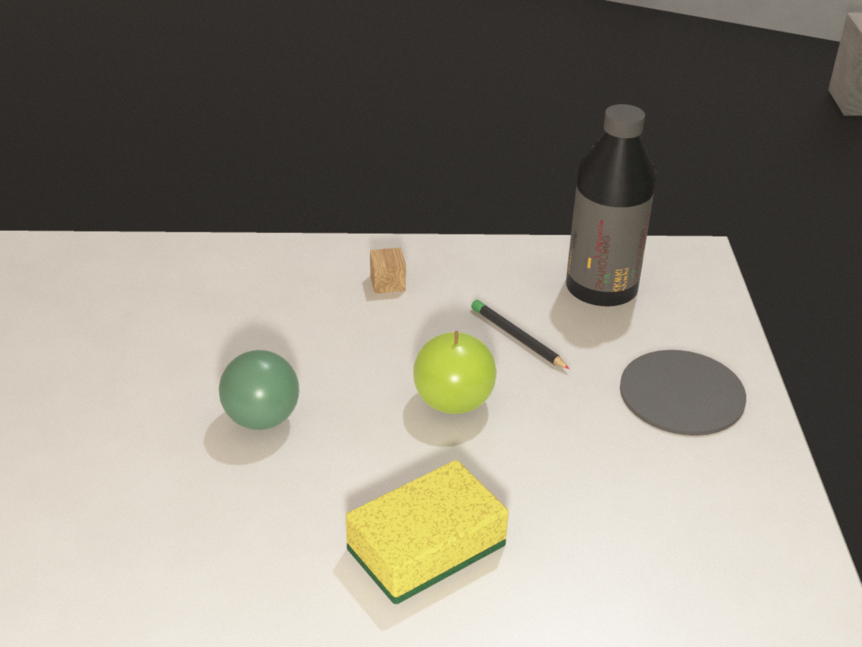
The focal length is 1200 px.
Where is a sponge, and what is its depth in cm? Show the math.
Location: (426, 530)
Edges: (360, 565), (491, 493)
Span in pixels = sqrt((491 - 360)^2 + (565 - 493)^2) = 149 px
Physical span ≈ 9.5 cm
Depth = focal length * physical span / span in pixels = 1200 * 9.5 / 149 = 76.5 cm
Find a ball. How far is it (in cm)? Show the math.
Location: (258, 389)
Edges: (218, 389), (299, 389)
Span in pixels = 299 - 218 = 81 px
Physical span ≈ 5.6 cm
Depth = focal length * physical span / span in pixels = 1200 * 5.6 / 81 = 83.0 cm
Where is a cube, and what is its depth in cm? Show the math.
Location: (388, 270)
Edges: (386, 249), (389, 292)
Span in pixels = sqrt((389 - 386)^2 + (292 - 249)^2) = 43 px
Physical span ≈ 3.6 cm
Depth = focal length * physical span / span in pixels = 1200 * 3.6 / 43 = 100.5 cm
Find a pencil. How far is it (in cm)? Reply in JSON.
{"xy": [518, 333], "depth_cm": 94.3}
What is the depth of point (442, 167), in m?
2.57
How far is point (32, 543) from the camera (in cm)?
77.1
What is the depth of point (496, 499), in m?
0.77
